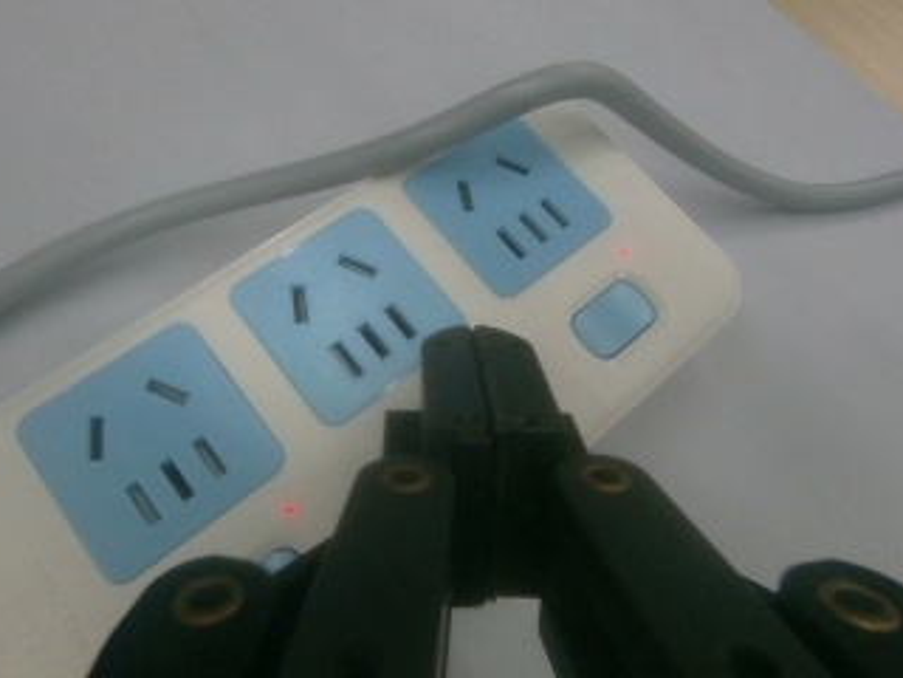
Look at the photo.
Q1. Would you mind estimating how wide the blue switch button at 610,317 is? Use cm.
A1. ~1.1 cm.

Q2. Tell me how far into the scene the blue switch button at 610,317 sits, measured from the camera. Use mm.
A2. ~124 mm.

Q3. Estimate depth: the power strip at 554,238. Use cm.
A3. ~12.9 cm.

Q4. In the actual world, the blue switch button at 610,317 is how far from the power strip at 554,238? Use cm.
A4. ~2.0 cm.

